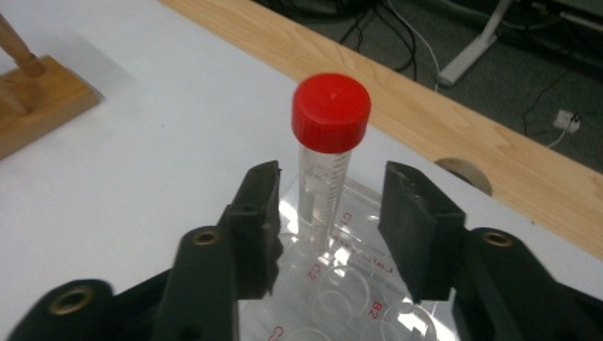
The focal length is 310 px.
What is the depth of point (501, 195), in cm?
23.5
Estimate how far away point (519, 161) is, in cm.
25.5
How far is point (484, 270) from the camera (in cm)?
5.9
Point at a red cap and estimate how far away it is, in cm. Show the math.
Pixel: (332, 100)
Endpoints: (331, 74), (331, 152)
Span in the image = 152 − 74 = 78 px
Physical span ≈ 2.1 cm
Depth = focal length × physical span / span in the image = 310 × 2.1 / 78 = 8.3 cm
